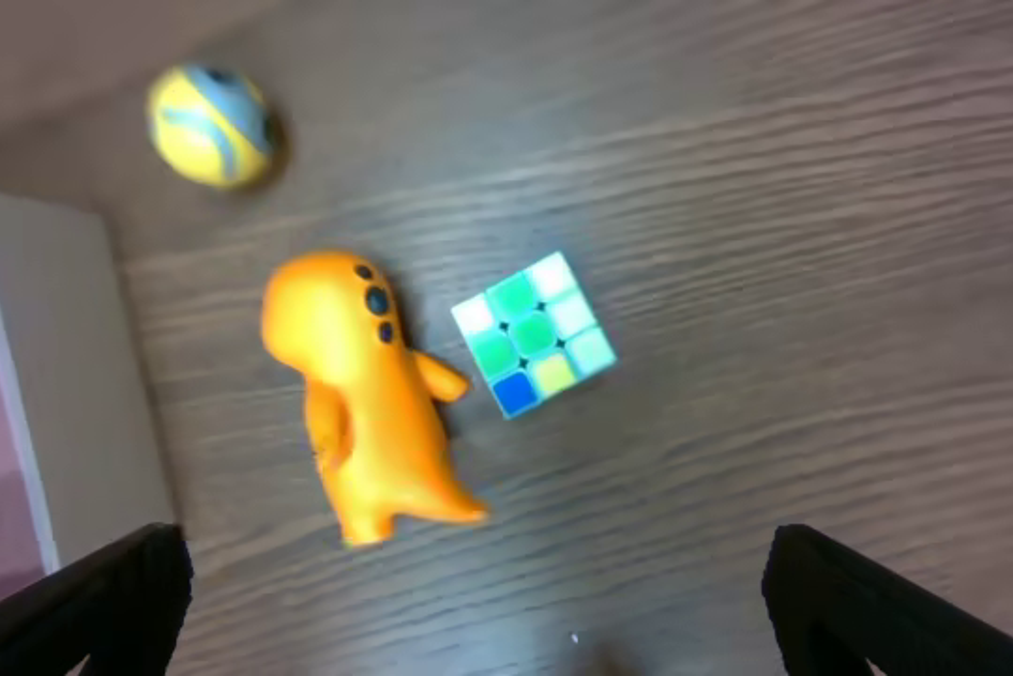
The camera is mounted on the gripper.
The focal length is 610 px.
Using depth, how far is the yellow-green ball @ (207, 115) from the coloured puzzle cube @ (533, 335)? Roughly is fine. About 180 millimeters apart.
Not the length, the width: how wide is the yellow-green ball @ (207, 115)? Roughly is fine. Probably around 52 millimeters.
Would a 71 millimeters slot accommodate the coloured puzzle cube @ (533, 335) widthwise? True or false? True.
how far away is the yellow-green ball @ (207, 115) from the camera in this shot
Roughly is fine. It's roughly 278 millimeters from the lens.
